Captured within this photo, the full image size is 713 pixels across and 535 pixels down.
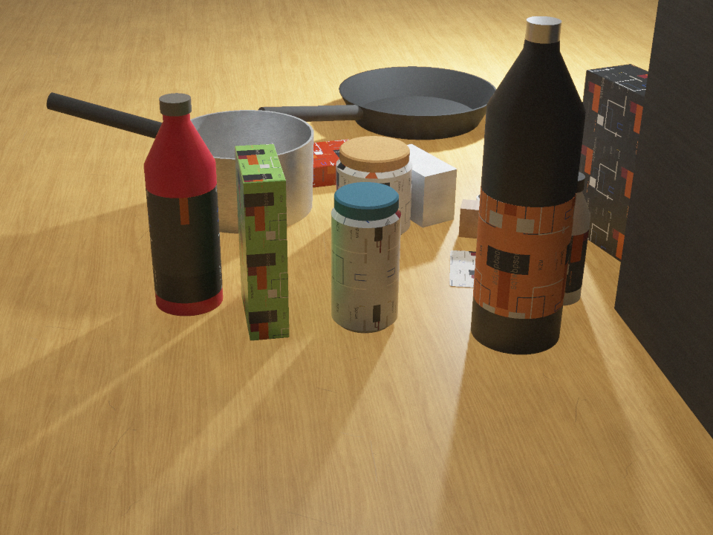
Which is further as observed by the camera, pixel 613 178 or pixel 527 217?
pixel 613 178

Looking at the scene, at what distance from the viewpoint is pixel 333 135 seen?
60.19 inches

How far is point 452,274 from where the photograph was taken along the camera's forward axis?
114.6 cm

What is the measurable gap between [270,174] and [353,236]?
0.10m

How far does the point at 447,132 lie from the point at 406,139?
0.06 metres

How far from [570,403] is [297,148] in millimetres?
465

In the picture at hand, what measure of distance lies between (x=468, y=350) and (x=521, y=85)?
26.2cm

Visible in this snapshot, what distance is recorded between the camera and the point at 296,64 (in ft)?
6.05

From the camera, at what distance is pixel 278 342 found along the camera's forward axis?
1018 mm

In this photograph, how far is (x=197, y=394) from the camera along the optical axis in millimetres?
939

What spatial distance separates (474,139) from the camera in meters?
1.52

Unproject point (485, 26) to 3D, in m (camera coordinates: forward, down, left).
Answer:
(2.088, -0.481, -0.257)

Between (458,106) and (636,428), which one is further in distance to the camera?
(458,106)

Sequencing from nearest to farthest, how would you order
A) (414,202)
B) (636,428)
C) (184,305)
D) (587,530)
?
(587,530), (636,428), (184,305), (414,202)

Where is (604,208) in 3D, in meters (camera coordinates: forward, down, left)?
(1.186, -0.067, -0.282)

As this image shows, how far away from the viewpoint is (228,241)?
121.4 centimetres

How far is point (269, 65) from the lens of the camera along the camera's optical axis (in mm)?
1834
